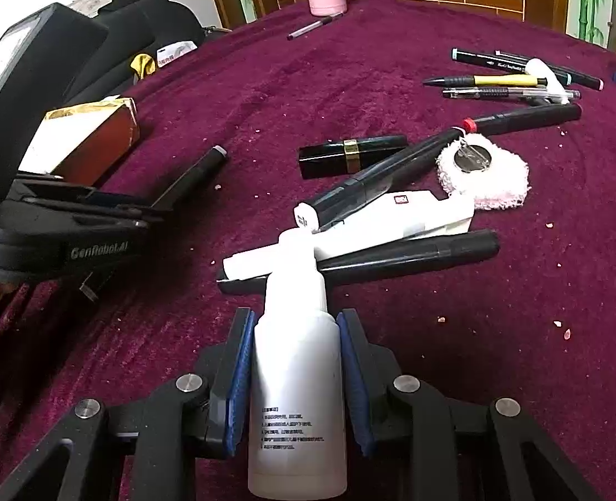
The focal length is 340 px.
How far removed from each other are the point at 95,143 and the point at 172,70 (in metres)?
0.239

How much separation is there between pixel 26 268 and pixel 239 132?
22.5 cm

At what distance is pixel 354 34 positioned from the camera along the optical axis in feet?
1.344

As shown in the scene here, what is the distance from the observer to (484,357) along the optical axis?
0.441ft

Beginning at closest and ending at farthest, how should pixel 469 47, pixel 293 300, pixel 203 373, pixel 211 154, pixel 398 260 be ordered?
1. pixel 203 373
2. pixel 293 300
3. pixel 398 260
4. pixel 211 154
5. pixel 469 47

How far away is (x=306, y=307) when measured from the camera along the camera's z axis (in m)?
0.113

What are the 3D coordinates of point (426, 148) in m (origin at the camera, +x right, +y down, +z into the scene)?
(0.075, -0.063, 0.199)

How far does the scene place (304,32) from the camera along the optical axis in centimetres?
44.3

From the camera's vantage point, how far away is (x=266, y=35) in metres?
0.461

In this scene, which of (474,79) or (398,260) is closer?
(398,260)

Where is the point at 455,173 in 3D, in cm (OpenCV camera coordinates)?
(8.5, -4.3, 18.0)

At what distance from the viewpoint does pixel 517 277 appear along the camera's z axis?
0.155m

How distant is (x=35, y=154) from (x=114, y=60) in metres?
0.972

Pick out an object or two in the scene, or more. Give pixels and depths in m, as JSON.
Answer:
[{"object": "white bottle", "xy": [298, 401], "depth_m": 0.090}]

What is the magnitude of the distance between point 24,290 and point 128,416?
0.219m

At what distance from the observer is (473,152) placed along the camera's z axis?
18.0 centimetres

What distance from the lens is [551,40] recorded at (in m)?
0.356

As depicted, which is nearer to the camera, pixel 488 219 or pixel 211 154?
pixel 488 219
